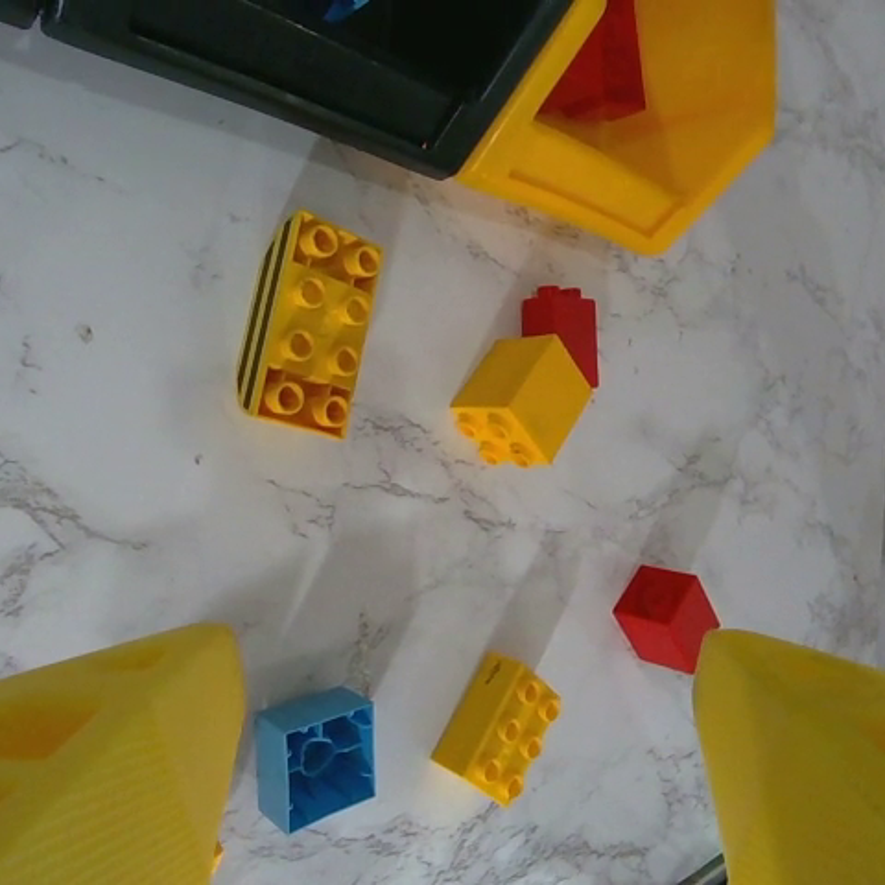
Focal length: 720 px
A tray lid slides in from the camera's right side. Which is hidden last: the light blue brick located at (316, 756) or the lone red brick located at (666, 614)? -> The light blue brick
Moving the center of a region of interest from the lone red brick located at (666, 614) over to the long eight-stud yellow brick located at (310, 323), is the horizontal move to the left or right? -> Left
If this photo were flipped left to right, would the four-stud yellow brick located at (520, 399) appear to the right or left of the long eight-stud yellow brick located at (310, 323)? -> Left
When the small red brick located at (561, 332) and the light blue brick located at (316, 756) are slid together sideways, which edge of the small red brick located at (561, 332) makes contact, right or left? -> Left
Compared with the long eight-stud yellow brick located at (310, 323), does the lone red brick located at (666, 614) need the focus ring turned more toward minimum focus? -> No
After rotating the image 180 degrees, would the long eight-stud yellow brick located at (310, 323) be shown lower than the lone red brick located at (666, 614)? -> Yes
